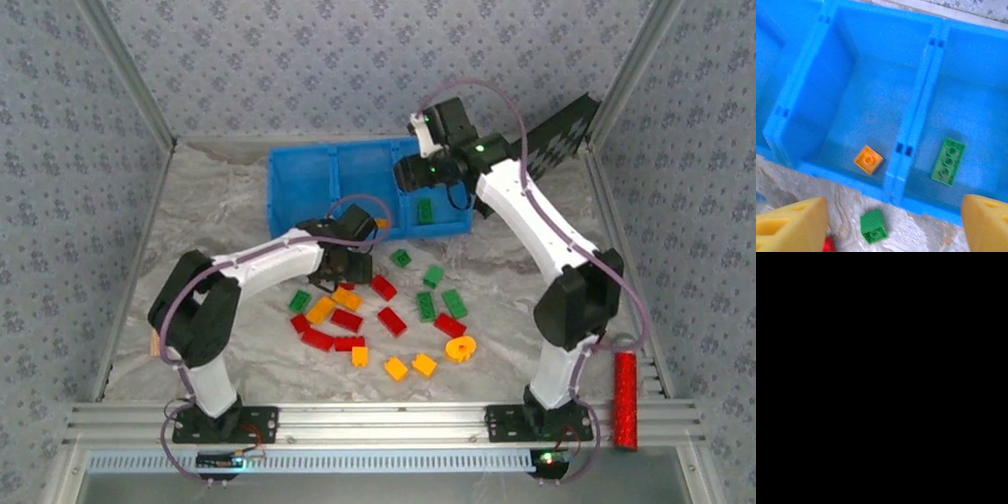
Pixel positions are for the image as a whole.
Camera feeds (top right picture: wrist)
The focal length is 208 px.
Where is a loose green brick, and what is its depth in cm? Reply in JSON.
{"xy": [874, 225], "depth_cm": 28.4}
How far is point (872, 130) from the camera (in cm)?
34.3
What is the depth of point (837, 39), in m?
0.296
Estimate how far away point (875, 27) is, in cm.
29.6
